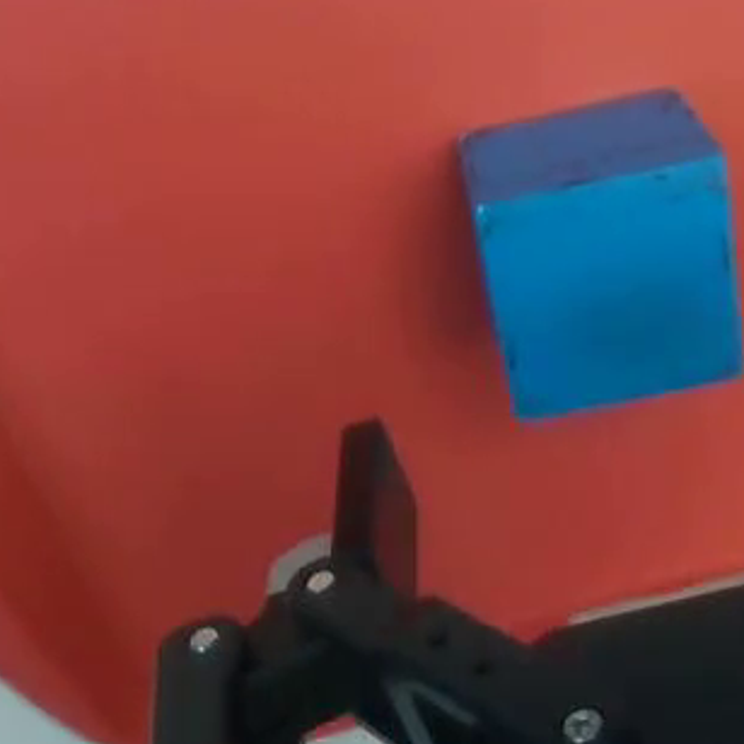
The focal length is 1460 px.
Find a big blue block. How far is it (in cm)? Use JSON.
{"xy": [602, 211], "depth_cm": 28.9}
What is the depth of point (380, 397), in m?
0.36
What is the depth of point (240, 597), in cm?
39.5
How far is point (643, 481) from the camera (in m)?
0.38
